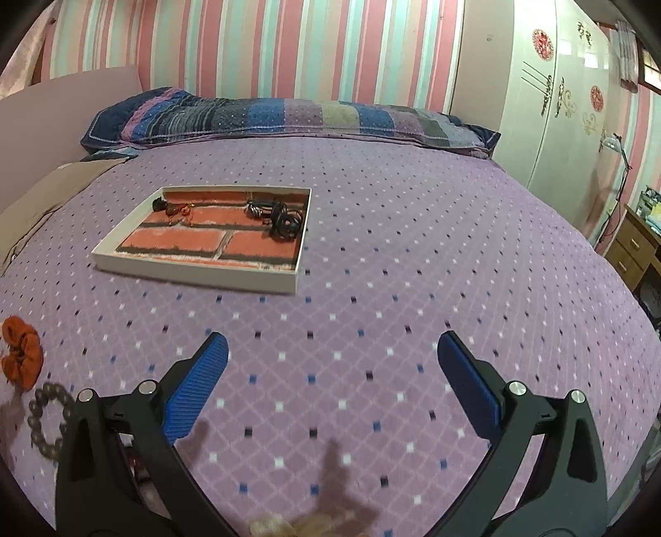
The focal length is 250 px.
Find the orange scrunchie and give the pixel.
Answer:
(21, 357)

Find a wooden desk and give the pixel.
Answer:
(632, 248)

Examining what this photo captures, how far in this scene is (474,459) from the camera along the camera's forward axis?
0.489 ft

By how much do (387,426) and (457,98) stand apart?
6.526 ft

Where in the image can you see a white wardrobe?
(554, 103)

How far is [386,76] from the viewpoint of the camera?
4.460 ft

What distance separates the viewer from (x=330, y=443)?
16.8 cm

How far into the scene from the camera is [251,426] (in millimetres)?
173

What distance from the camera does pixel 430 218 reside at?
1.627ft

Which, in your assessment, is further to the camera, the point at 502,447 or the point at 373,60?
the point at 373,60

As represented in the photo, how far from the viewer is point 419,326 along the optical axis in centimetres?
27.5

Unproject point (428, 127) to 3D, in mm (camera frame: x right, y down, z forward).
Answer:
(503, -691, 1102)

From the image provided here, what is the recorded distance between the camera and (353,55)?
1258 mm

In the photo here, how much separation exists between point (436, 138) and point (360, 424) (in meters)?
1.292

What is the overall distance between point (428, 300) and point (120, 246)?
1.628 ft

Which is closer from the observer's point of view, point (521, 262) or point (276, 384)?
point (276, 384)

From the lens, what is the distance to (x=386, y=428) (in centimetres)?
18.0

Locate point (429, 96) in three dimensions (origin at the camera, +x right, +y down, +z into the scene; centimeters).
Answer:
(71.5, -119.9, 144.8)

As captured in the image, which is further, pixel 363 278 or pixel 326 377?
pixel 363 278

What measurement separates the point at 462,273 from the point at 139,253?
51.5 centimetres
